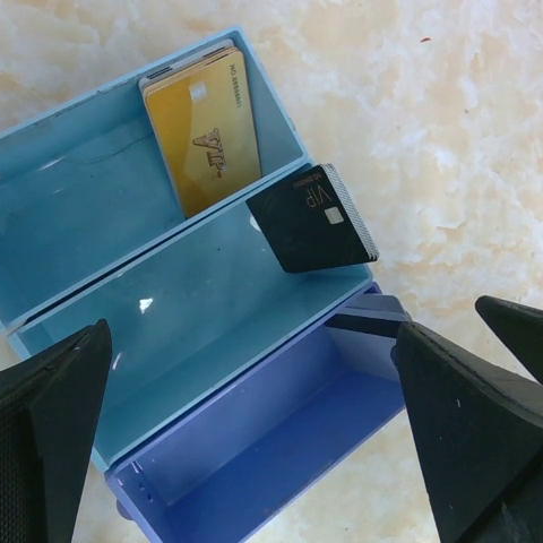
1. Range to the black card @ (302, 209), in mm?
267
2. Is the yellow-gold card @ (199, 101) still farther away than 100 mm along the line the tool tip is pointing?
yep
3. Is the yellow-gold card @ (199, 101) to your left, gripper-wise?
yep
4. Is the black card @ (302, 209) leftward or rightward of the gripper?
right
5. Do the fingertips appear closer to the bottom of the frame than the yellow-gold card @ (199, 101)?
yep
